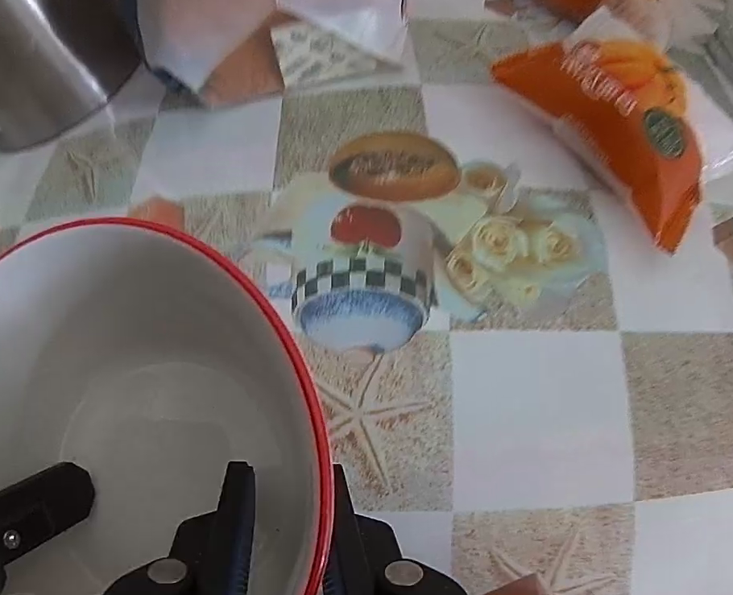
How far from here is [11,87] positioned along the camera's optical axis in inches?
7.62

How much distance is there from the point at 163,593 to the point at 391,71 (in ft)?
0.756

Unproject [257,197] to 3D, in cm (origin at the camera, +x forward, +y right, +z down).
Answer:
(19.7, -4.4, -4.1)

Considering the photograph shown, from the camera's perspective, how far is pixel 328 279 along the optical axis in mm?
180

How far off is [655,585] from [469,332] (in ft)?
0.380

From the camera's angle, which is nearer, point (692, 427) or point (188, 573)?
point (188, 573)

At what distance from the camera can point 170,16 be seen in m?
0.155

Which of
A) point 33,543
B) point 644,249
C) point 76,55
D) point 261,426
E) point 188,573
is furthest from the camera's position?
point 76,55

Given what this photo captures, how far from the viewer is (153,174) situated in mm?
208

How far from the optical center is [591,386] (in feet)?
0.525

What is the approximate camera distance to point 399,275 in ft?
0.589

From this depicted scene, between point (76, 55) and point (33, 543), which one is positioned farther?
point (76, 55)

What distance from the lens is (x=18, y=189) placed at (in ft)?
0.709

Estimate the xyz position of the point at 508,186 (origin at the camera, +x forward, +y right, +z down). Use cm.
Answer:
(19.4, 5.9, -4.6)

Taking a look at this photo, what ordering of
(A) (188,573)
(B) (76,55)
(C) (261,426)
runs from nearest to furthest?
1. (A) (188,573)
2. (C) (261,426)
3. (B) (76,55)

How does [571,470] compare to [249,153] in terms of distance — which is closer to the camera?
[571,470]

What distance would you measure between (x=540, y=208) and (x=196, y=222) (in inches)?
5.51

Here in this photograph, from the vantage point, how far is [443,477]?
150mm

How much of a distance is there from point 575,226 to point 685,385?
0.075m

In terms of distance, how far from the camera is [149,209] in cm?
19.9

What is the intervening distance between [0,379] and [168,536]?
68 millimetres

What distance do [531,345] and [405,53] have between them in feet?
0.514

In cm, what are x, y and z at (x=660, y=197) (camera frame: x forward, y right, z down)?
(16.3, 11.4, -4.0)
